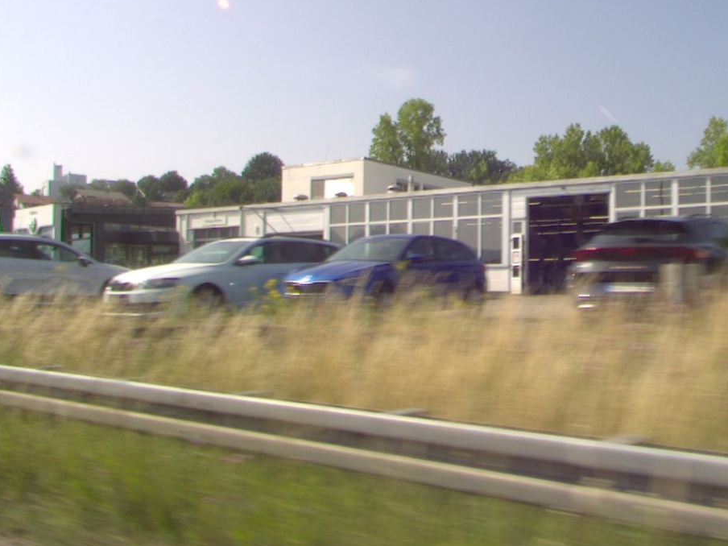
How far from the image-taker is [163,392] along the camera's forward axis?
526 centimetres

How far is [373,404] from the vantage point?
15.8ft

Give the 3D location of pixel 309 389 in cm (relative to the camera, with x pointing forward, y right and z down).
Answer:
(601, -37, 82)

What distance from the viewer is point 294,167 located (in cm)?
6739

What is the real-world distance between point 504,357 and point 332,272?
21.4ft

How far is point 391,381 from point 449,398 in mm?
504

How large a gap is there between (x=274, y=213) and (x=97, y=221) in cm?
1069

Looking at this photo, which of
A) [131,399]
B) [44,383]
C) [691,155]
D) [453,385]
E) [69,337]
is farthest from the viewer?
[691,155]

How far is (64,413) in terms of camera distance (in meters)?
6.07

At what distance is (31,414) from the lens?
6298 mm

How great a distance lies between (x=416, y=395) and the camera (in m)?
5.23

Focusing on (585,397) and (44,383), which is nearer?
(585,397)

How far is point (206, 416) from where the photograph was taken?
5.08 meters

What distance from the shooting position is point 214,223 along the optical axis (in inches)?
1773

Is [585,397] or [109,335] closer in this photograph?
[585,397]

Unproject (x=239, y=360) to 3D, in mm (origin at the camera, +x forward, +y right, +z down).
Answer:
(5712, -825, 581)

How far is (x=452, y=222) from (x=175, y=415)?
33333 mm

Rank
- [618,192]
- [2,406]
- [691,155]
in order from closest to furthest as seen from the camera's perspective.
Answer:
[2,406]
[618,192]
[691,155]

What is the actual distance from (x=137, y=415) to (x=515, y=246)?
2815 centimetres

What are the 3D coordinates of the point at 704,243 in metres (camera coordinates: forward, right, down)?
(8.42, 3.83, -0.32)

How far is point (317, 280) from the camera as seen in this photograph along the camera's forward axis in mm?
11811

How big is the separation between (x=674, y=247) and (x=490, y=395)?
4.05 m
